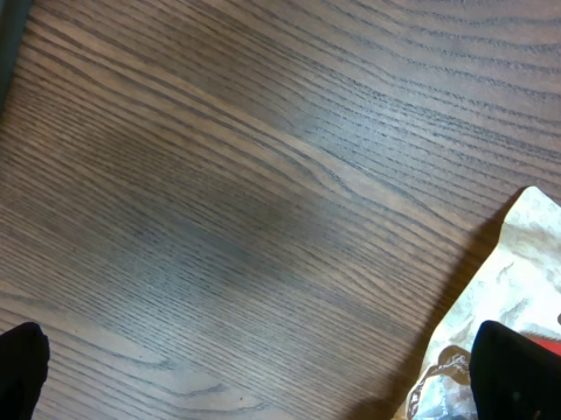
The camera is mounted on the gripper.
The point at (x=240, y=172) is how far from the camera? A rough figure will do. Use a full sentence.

Seen from the camera, the point at (x=240, y=172) lies at a depth of 216 mm.

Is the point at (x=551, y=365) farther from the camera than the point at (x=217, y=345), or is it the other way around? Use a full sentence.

Of the two, the point at (x=551, y=365) and the point at (x=217, y=345), the farther is the point at (x=217, y=345).

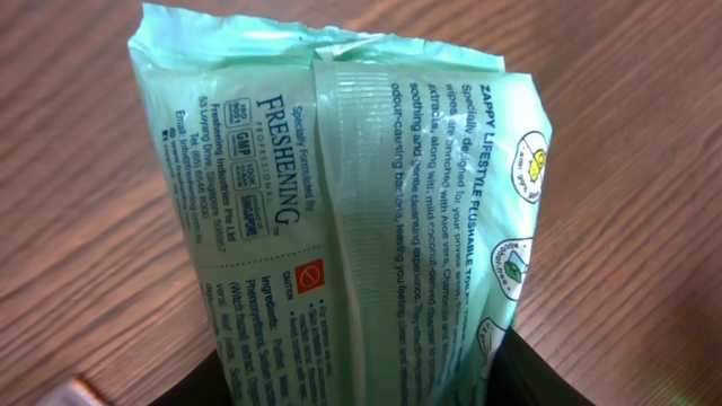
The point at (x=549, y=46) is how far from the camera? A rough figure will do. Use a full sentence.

Seen from the camera, the point at (x=549, y=46) lies at a depth of 185 mm.

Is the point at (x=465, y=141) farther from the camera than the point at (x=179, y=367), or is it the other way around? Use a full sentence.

Of the two, the point at (x=465, y=141) and the point at (x=179, y=367), the farther is the point at (x=179, y=367).

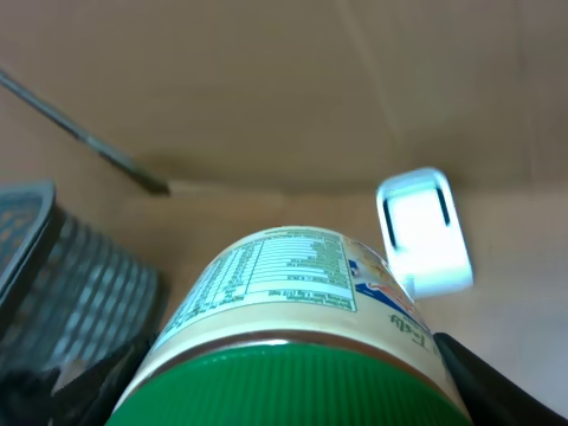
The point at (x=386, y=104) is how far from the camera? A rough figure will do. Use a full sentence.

Seen from the camera, the point at (x=386, y=104) lies at a depth of 433 mm.

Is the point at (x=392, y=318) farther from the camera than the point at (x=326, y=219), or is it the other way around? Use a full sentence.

Of the two, the point at (x=392, y=318) and the point at (x=326, y=219), the farther is the point at (x=326, y=219).

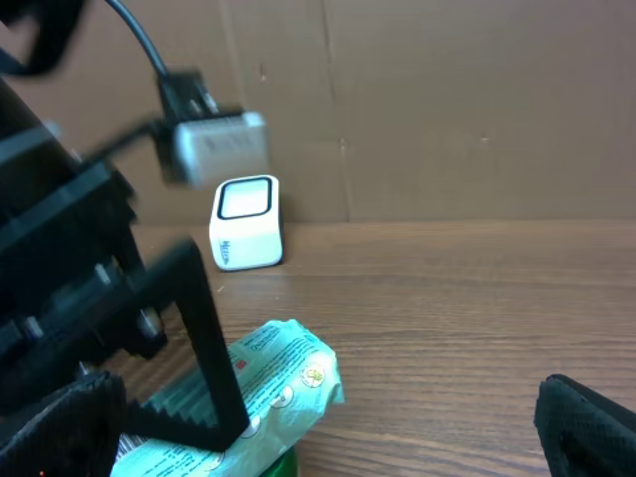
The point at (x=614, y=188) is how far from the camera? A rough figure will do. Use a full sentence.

Seen from the camera, the point at (x=614, y=188) lies at a depth of 525 mm.

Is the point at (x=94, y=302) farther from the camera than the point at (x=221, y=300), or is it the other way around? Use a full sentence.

Of the two, the point at (x=94, y=302) and the point at (x=221, y=300), the farther is the point at (x=221, y=300).

